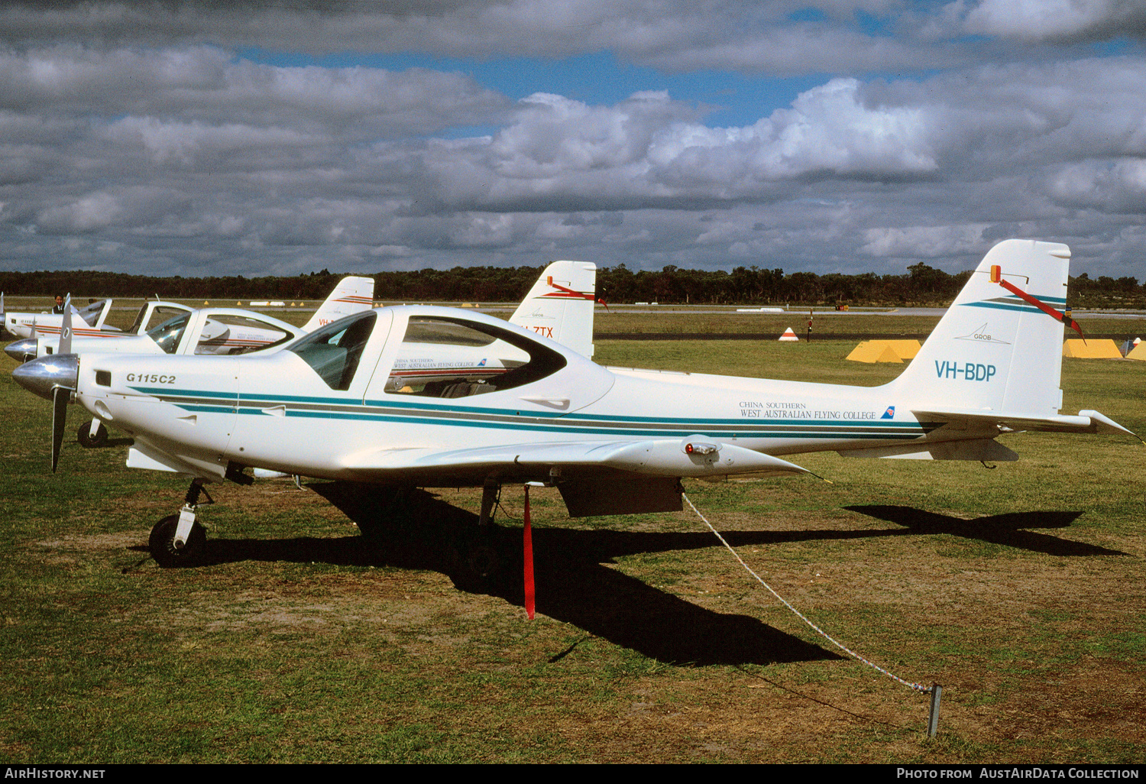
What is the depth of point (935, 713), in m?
4.449
